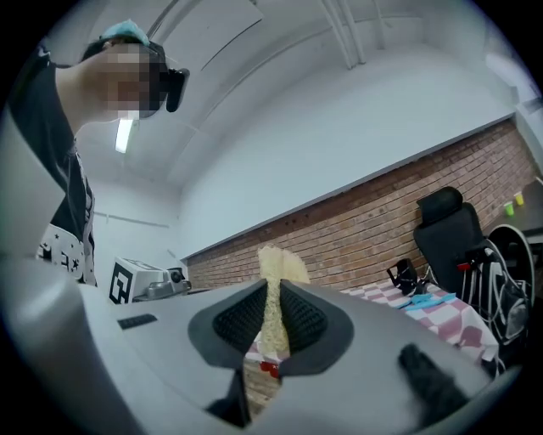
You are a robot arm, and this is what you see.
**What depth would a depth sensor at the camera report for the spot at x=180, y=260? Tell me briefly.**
Close to 2.19 meters.

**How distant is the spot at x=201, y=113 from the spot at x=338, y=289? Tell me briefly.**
Around 2.76 meters, point to point.

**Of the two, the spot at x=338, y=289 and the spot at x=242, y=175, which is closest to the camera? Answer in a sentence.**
I'd say the spot at x=338, y=289.

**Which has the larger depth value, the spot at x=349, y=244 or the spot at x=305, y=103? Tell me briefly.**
Looks like the spot at x=305, y=103.

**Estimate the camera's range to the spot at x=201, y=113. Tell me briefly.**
About 1.49 meters.

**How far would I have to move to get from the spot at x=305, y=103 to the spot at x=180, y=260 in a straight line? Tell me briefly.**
Best guess: 3.30 meters.

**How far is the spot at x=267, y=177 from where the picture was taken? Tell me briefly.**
Around 1.20 meters.

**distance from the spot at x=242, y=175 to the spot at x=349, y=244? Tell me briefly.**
approx 1.30 meters

